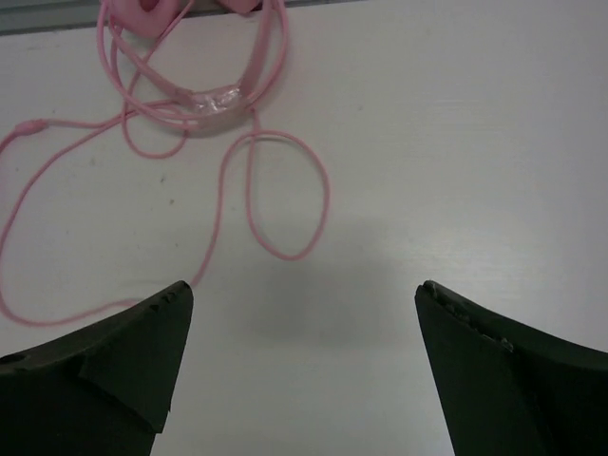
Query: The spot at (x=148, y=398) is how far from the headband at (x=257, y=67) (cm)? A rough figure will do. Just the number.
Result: 36
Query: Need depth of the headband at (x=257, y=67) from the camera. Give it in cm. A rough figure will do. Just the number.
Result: 39
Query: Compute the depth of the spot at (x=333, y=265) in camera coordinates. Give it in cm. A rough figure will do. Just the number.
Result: 37
